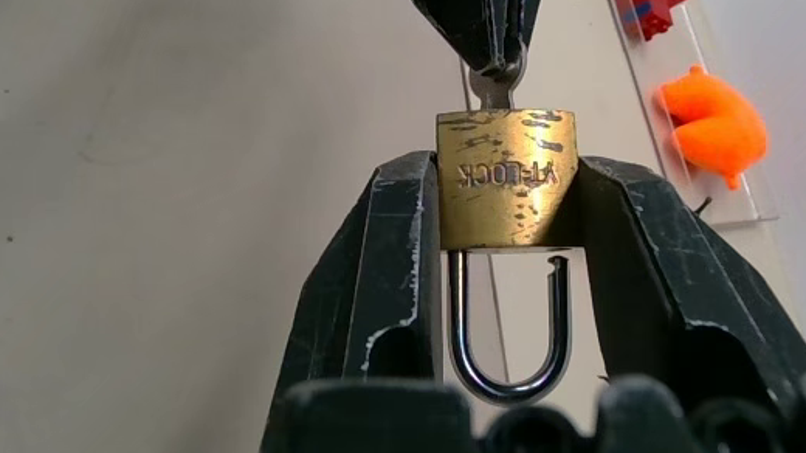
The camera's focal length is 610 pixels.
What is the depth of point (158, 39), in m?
0.222
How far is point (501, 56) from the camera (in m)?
0.109
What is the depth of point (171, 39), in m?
0.226
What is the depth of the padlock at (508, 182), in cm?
10.3
